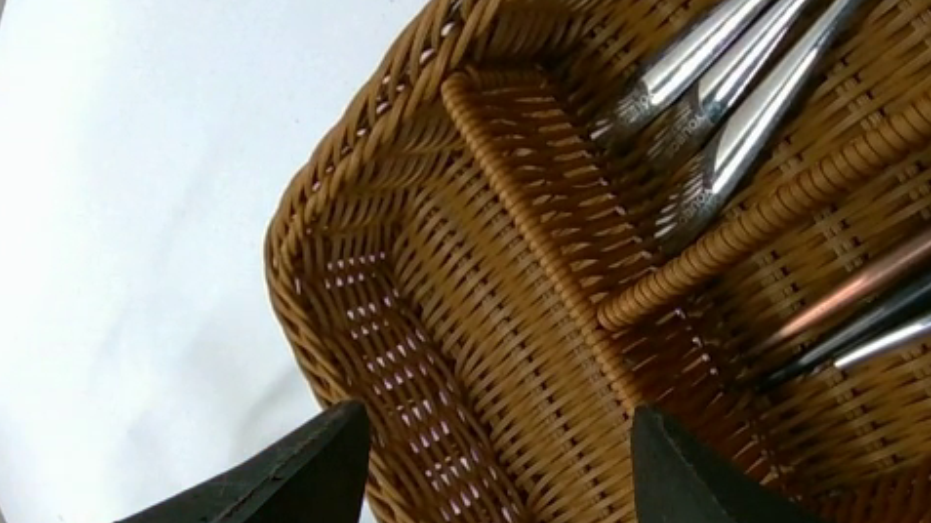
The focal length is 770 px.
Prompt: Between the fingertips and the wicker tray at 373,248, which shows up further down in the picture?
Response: the fingertips

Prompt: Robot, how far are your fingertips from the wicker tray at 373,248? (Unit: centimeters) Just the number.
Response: 18.7

